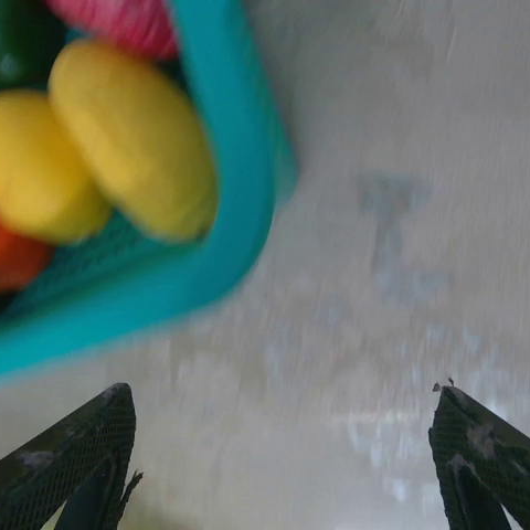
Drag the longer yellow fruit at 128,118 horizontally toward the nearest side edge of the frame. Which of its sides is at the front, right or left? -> Left.
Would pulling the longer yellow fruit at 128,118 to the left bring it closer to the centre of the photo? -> No.
